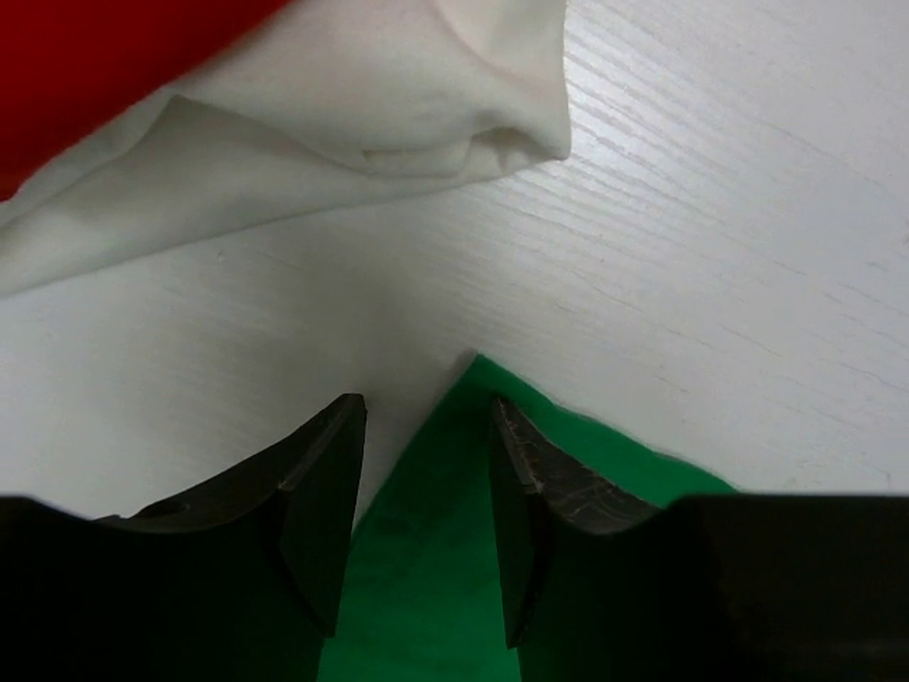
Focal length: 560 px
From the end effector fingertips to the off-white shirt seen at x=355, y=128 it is 8 centimeters.
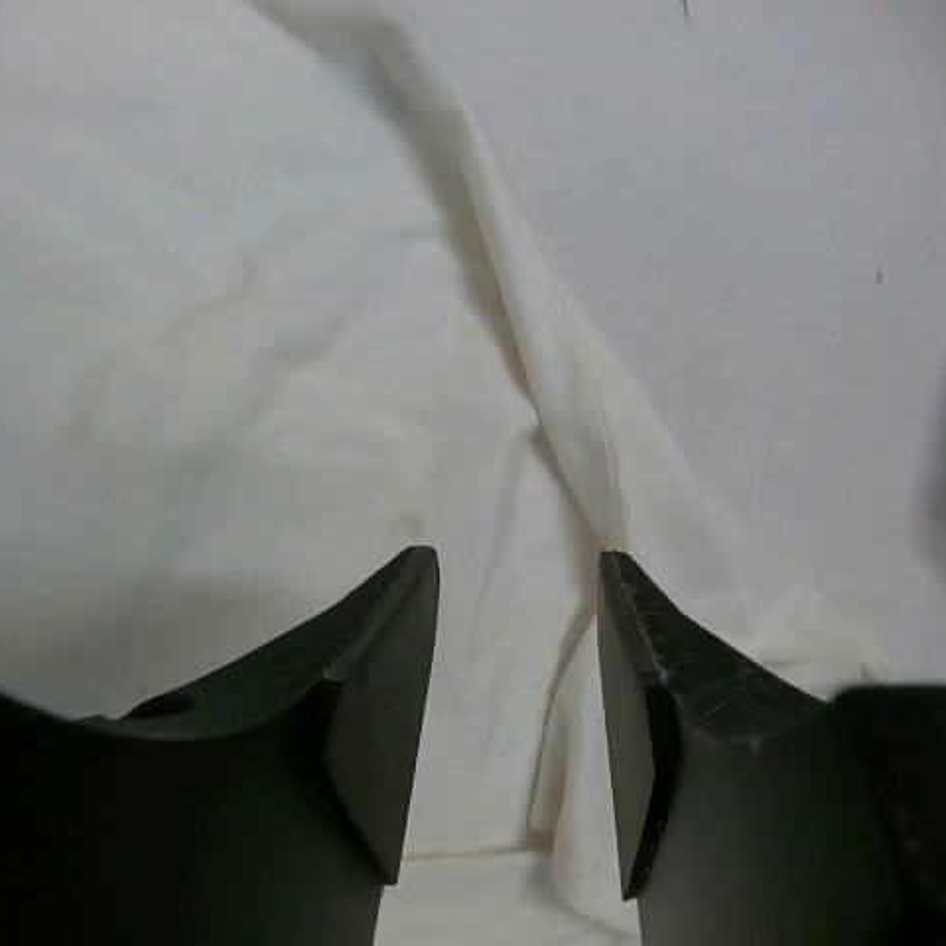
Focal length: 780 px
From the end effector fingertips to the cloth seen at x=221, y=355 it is 11 centimeters.
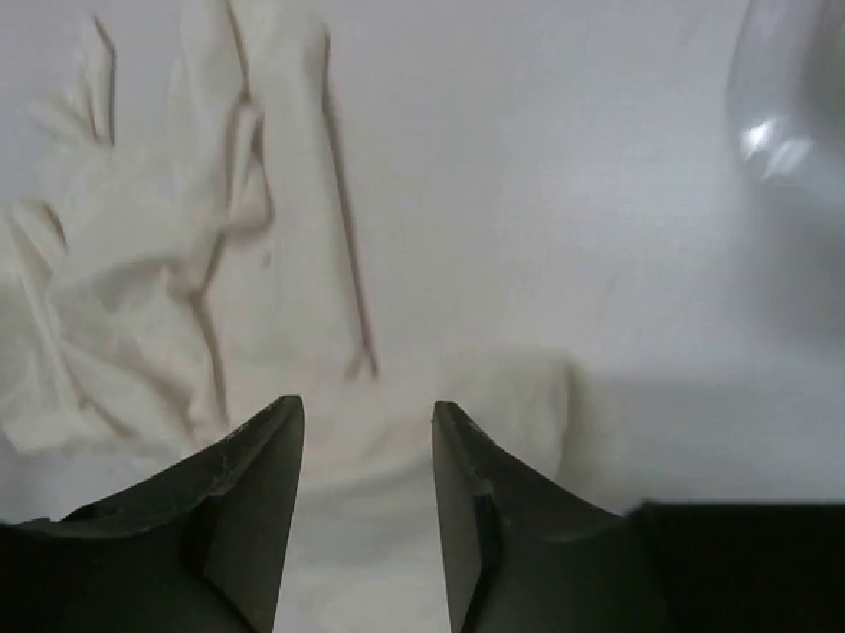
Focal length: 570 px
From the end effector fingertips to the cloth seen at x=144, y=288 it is 34 centimeters.
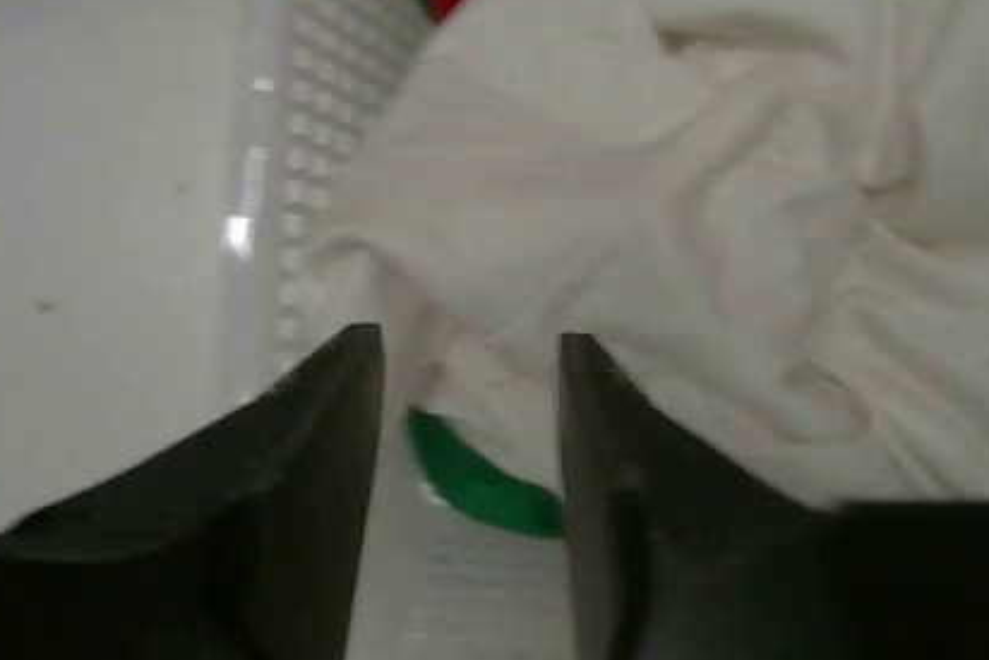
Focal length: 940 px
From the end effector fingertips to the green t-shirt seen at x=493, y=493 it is 18 centimeters.
